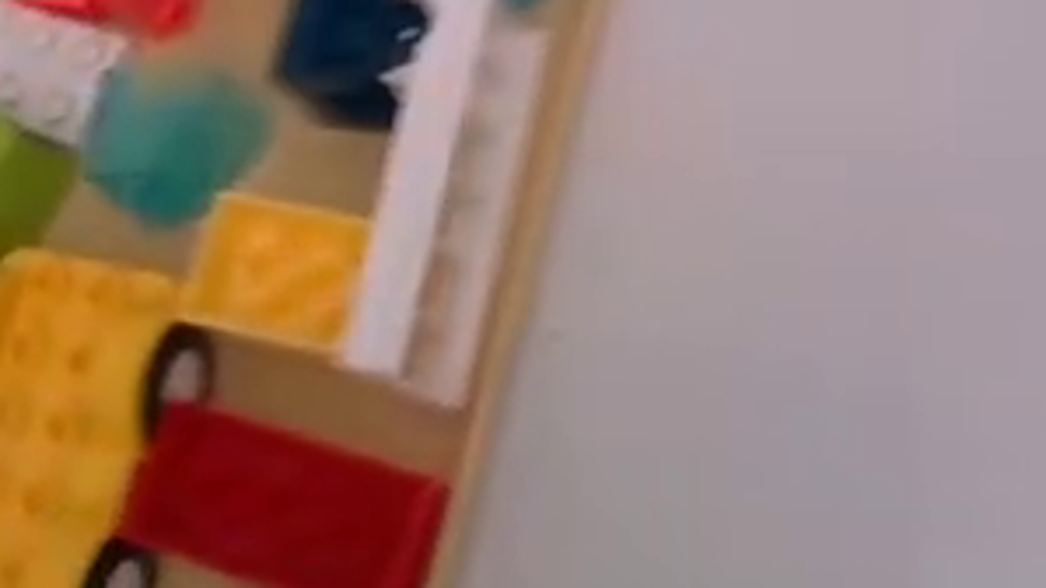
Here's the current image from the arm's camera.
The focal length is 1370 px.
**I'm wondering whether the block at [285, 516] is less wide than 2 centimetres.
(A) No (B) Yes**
A

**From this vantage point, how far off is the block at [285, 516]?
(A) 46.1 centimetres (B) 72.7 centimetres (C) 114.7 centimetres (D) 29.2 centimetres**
D

